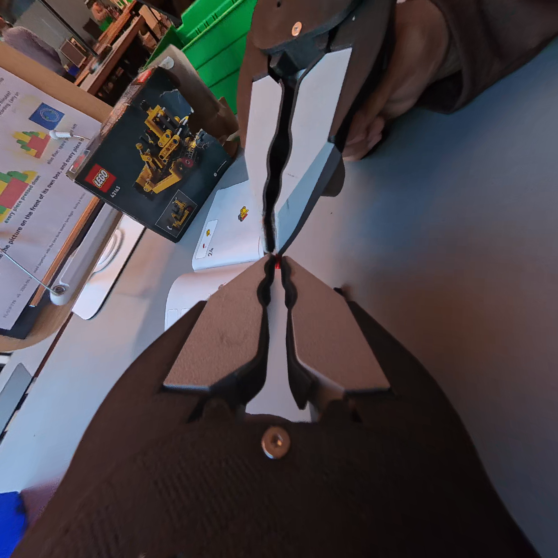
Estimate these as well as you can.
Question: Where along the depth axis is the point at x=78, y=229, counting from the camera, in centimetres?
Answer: 29.0 centimetres

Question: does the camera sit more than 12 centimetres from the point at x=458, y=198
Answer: yes

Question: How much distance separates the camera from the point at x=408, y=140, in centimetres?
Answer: 19.7 centimetres

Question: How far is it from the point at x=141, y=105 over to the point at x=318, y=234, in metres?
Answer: 0.221 metres

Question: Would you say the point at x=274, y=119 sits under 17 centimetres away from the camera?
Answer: yes

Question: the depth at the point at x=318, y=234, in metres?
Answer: 0.205 metres

